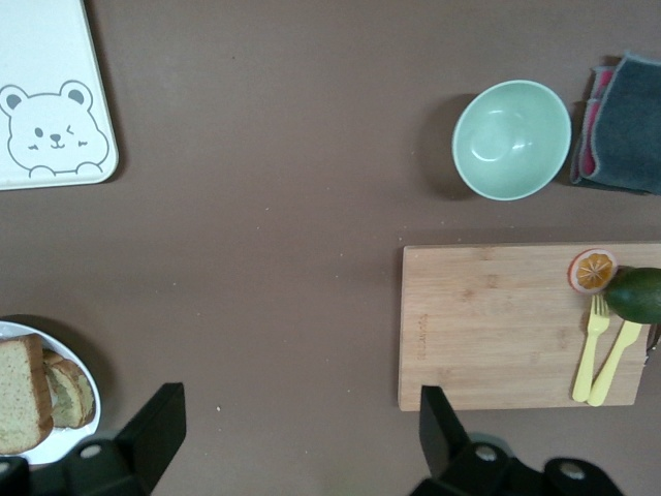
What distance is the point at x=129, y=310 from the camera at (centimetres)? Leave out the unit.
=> 52.6
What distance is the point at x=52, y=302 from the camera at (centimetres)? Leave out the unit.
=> 52.3
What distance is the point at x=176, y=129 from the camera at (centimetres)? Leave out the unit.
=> 45.8
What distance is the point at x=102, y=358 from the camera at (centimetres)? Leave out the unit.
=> 54.8
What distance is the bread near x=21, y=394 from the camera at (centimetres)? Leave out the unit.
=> 48.2
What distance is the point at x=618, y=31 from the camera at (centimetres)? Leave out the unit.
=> 42.7
